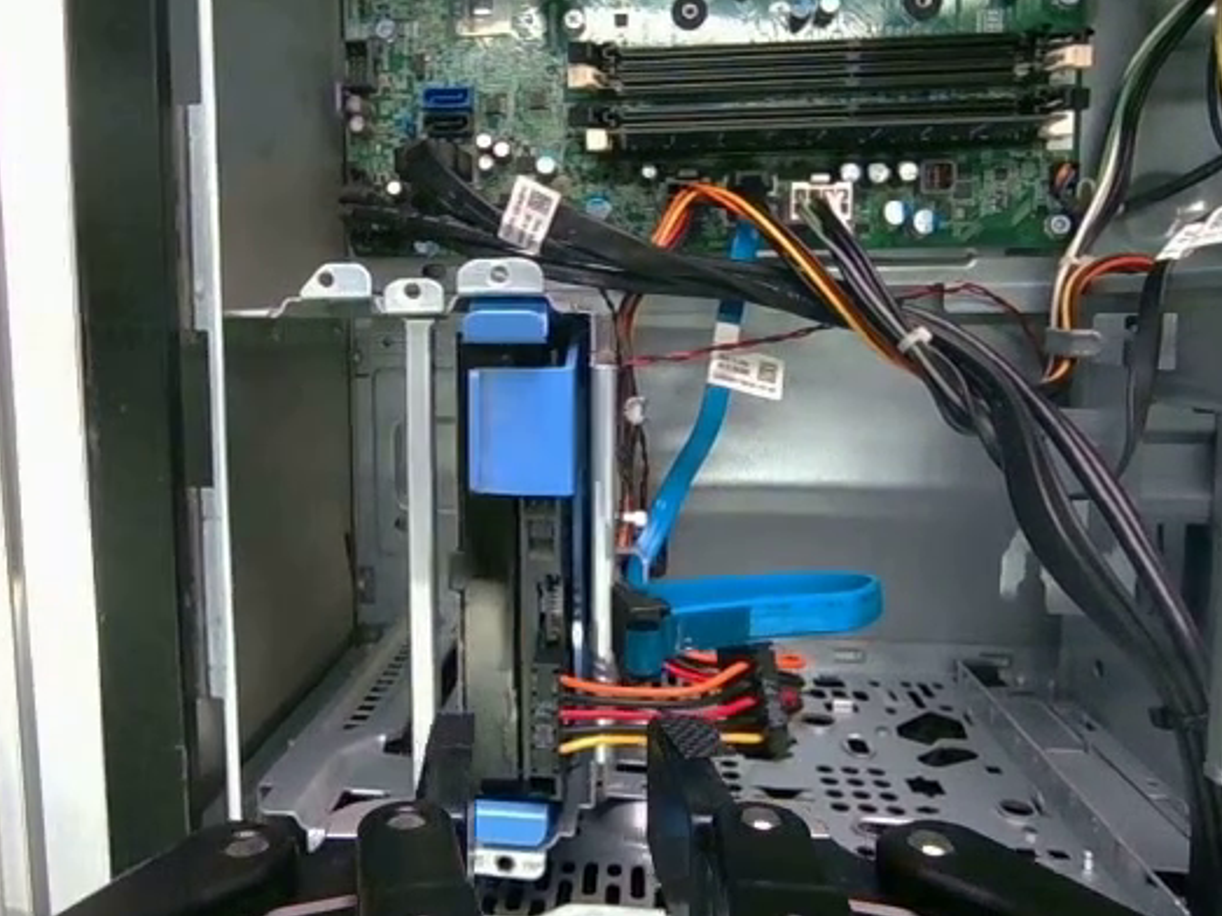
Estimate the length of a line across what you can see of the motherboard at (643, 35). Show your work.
Real size ≈ 24.0 cm
Endpoints: (347, 33), (1085, 39)
Apparent size = √((1085 − 347)² + (39 − 33)²) = 738 px
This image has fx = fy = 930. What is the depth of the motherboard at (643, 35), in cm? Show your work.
Depth = focal length × real size / apparent size = 930 × 24.0 / 738 = 30.2 cm
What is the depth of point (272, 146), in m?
0.256
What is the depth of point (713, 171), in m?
0.309
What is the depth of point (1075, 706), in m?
0.302
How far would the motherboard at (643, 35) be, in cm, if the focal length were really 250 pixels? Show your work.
Depth = focal length × real size / apparent size = 250 × 24.0 / 738 = 8.1 cm
